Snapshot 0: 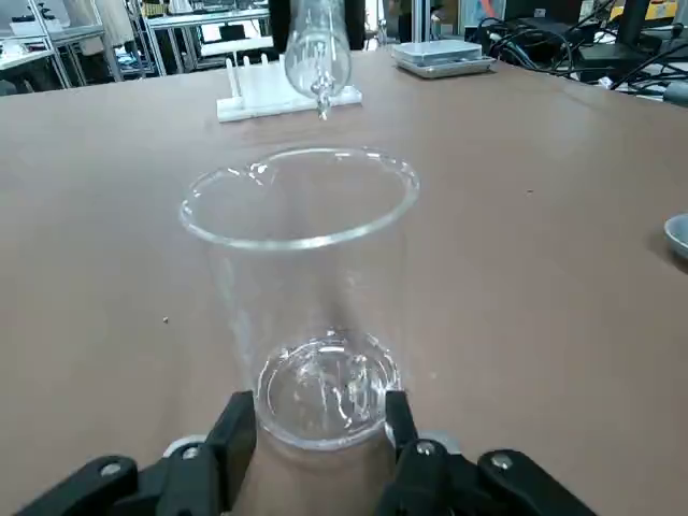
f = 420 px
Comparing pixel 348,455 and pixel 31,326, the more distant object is pixel 31,326.
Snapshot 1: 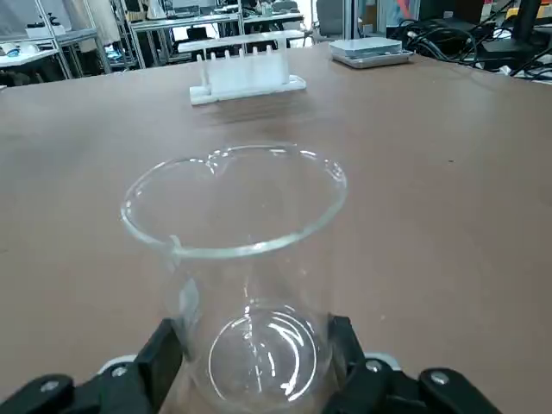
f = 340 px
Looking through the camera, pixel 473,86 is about 21.6 inches away.
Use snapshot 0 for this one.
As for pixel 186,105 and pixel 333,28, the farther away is pixel 186,105.
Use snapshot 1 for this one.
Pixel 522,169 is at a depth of 12.0 inches.
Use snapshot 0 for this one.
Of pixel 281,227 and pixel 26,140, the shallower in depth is pixel 281,227.
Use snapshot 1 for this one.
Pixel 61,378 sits 3.9 inches from the camera.
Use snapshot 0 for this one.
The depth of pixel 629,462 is 5.9 inches.
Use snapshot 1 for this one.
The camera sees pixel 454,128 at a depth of 15.8 inches.
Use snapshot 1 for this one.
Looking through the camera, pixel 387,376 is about 3.8 inches away.
